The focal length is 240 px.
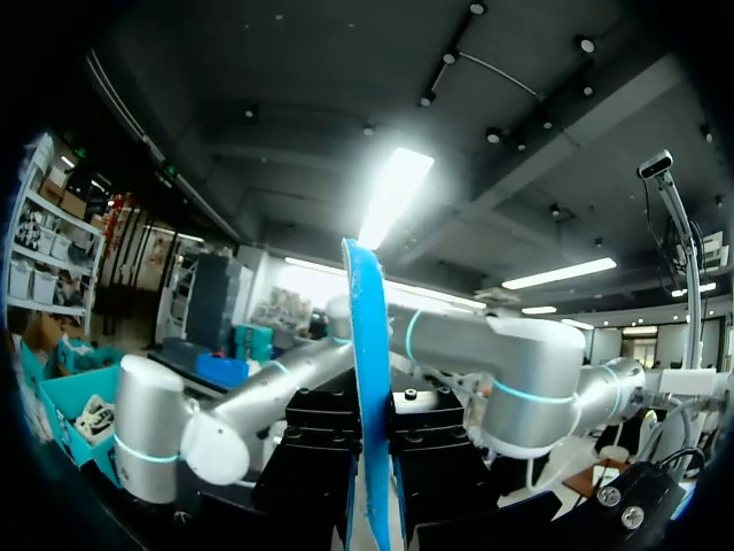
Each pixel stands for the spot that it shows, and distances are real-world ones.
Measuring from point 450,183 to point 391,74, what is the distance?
1.436 meters

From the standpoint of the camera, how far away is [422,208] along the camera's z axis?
305.1 centimetres

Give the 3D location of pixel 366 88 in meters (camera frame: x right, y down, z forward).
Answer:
(-0.062, -1.708, 1.652)

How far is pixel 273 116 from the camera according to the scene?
2.058 meters

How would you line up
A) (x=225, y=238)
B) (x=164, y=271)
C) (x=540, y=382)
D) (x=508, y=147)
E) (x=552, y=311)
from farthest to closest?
(x=552, y=311) → (x=225, y=238) → (x=164, y=271) → (x=508, y=147) → (x=540, y=382)

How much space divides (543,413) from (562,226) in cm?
371.0

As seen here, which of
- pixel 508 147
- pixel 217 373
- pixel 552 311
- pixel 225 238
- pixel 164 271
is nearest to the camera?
pixel 217 373

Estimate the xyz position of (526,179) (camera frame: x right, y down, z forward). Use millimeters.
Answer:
(1329, -883, 1658)

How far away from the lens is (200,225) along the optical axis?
3.849 m

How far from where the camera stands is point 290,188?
10.894 ft

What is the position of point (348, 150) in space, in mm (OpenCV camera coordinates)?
(-287, -1479, 2456)

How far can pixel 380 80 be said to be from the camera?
60.82 inches

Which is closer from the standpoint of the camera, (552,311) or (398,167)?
(398,167)

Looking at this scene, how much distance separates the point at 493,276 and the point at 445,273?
1.028 meters

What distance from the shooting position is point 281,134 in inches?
91.51

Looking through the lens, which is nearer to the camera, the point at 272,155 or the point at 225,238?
the point at 272,155

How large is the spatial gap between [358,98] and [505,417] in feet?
7.965

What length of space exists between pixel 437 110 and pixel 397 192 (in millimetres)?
904

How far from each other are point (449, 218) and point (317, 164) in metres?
1.706

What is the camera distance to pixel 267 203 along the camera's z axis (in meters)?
3.838

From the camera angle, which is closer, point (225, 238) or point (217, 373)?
point (217, 373)

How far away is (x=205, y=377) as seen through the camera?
1.153 m

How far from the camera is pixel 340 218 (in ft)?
12.628
